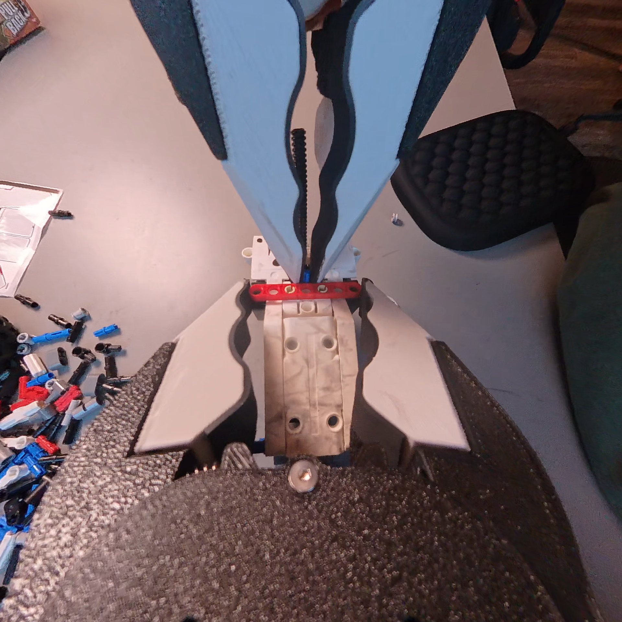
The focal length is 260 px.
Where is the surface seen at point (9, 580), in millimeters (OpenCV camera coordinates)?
(-168, 150, 146)

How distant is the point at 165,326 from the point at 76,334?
62mm

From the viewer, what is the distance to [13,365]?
0.185 m

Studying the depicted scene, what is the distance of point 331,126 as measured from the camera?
10.6 cm

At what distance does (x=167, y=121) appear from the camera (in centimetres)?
27.2

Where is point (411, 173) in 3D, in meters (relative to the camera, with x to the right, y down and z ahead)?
(0.092, -0.125, 0.237)

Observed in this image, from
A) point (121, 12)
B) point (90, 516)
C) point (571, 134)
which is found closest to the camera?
point (90, 516)

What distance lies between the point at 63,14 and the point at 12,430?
48.5 centimetres

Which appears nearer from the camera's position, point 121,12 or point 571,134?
point 121,12

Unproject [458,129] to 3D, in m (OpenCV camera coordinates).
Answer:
(0.144, -0.177, 0.254)

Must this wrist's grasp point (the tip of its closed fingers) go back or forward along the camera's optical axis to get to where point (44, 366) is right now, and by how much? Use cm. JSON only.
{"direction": "forward", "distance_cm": 3.5}

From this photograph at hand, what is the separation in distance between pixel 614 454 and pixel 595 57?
2.538 m

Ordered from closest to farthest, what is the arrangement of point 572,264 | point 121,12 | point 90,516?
point 90,516, point 572,264, point 121,12

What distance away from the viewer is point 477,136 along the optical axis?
0.827ft

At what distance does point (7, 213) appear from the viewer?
8.79 inches

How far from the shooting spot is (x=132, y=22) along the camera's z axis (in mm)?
324

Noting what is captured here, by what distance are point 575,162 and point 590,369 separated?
0.201 m

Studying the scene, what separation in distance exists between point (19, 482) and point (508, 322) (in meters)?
0.358

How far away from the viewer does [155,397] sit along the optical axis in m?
0.072

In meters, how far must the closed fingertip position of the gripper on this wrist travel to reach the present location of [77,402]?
0.178

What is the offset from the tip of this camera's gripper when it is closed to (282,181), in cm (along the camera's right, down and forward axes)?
(-1.0, -3.0, -6.4)

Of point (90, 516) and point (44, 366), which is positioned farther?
point (44, 366)

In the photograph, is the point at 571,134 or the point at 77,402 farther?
the point at 571,134

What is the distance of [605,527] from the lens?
0.546 ft

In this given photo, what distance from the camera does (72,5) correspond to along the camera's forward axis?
33.0 cm

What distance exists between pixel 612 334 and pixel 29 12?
63.4 cm

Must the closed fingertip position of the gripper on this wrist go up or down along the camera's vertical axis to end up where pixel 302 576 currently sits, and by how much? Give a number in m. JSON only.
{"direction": "down", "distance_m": 0.055}
